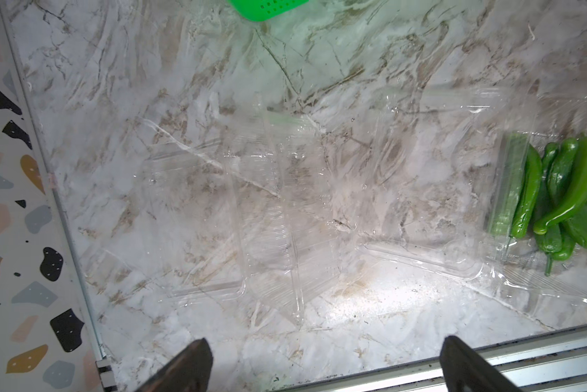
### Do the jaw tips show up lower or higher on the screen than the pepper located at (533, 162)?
In the image, the jaw tips appear lower than the pepper located at (533, 162).

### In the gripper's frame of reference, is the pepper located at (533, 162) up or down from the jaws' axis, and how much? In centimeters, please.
Go 2.3 centimeters up.

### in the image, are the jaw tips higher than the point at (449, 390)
Yes.

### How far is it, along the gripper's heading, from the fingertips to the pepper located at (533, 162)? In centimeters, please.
It's 18.2 centimeters.

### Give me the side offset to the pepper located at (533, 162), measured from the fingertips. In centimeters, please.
Looks like 21.9 centimeters to the right.

